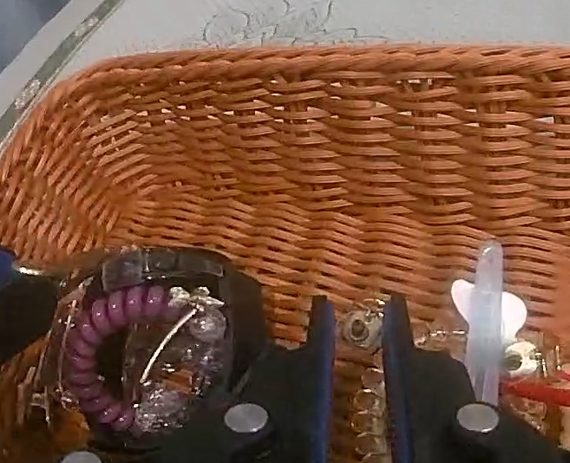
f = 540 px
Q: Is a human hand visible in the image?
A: No, none is visible.
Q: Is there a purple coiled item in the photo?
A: Yes, there is.
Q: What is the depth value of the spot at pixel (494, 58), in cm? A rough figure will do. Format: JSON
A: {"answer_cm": 15}
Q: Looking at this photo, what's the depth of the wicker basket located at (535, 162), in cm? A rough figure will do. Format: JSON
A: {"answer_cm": 16}
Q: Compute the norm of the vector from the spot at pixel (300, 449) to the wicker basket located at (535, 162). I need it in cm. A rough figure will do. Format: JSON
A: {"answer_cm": 13}
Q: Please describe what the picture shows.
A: The picture shows black gripper jaws reaching into an orange-brown woven basket that holds a purple coiled band, clear beaded pieces and other small items, resting on a pale patterned surface.
